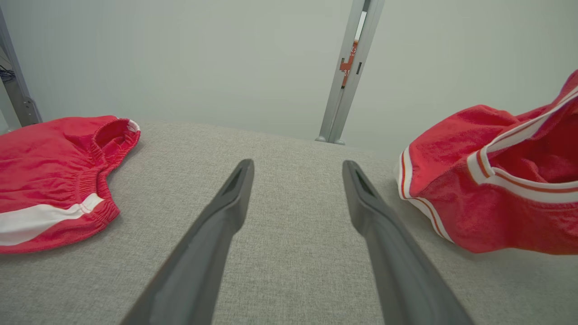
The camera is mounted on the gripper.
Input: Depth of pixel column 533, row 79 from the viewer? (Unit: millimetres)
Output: 667 mm
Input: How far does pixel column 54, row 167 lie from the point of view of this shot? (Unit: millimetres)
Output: 228 mm
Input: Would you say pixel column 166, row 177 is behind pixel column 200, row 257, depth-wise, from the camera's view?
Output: yes
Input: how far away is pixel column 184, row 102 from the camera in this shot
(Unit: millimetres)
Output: 718 mm
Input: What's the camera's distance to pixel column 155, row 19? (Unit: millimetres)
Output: 597 mm
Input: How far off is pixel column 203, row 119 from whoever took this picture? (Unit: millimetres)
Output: 744 mm
